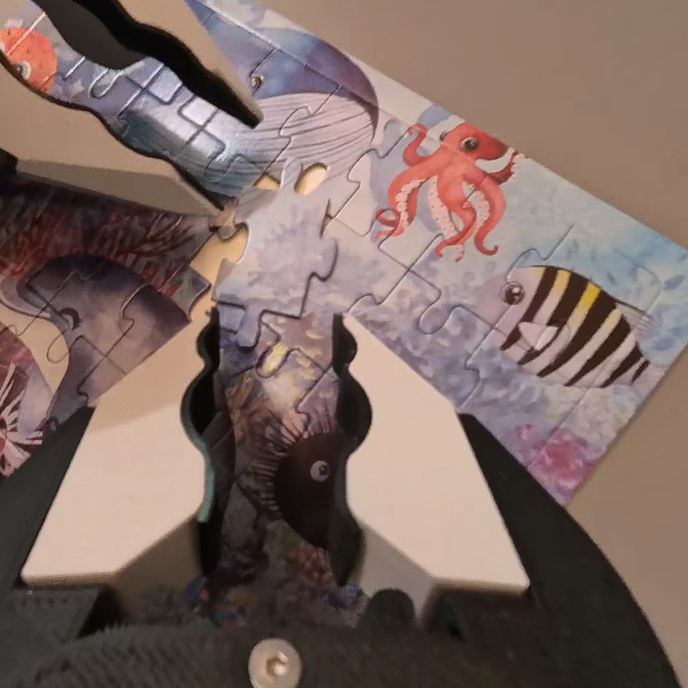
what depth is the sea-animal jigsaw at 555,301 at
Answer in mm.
166mm

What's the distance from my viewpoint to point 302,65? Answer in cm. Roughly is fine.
19cm

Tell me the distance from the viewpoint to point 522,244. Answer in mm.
170mm

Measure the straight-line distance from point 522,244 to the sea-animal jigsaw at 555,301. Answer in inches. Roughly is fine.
1in

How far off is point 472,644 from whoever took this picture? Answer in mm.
58mm

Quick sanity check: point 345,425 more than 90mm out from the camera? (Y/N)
Y

